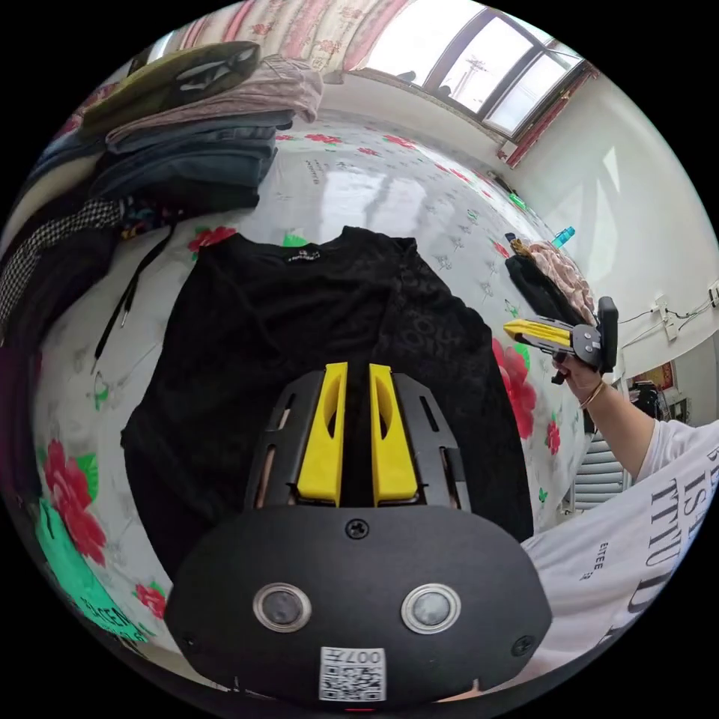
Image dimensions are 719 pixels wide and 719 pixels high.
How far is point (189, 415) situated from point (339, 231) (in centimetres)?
32.8

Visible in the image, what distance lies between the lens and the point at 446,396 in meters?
0.244

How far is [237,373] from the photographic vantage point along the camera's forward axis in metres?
0.185

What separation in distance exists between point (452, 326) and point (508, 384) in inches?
5.62

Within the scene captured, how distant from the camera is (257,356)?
196 mm

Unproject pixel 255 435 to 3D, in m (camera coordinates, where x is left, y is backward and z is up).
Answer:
(0.097, -0.173, -0.065)

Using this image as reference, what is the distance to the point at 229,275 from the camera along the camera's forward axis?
212mm

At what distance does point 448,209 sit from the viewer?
1.530 feet

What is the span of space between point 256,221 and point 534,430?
587 millimetres

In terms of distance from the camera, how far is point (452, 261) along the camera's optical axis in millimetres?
363

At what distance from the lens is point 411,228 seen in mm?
363

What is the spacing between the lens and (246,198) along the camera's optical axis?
0.823 feet

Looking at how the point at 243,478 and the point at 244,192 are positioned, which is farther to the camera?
the point at 244,192

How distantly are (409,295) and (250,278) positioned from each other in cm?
21.0

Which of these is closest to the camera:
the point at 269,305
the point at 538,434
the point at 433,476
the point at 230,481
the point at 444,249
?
the point at 433,476

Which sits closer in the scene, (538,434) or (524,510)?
(524,510)

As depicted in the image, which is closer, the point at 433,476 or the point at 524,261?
the point at 433,476

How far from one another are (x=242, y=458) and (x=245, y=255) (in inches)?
9.41

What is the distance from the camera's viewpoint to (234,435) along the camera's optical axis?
0.167 metres

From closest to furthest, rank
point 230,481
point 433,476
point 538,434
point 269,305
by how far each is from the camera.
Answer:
point 433,476
point 230,481
point 269,305
point 538,434

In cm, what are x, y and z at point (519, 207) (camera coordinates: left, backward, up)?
(-114.8, -99.5, 114.1)

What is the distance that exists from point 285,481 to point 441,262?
407 millimetres

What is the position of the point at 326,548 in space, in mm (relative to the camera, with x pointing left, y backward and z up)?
(9, -41, -47)
